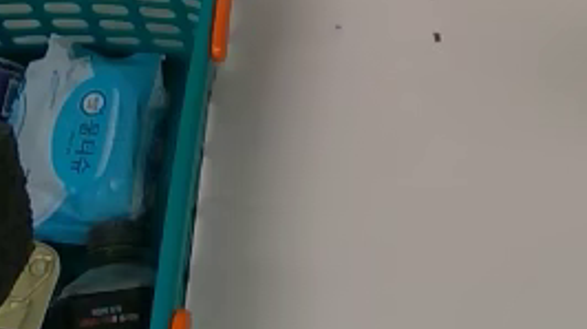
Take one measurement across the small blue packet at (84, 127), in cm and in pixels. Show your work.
True size ~ 12.9 cm
Opposite edges: (66, 241), (96, 56)
Apparent size = sqrt((96 - 66)**2 + (241 - 56)**2) = 187 px
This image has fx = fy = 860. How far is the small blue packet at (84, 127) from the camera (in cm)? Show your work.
Depth = focal length * true size / apparent size = 860 * 12.9 / 187 = 59.3 cm
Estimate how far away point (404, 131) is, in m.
0.471
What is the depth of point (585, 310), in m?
0.430
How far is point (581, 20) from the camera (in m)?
0.506
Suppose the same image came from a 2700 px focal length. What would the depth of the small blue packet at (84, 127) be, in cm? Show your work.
Depth = focal length * true size / apparent size = 2700 * 12.9 / 187 = 186.3 cm
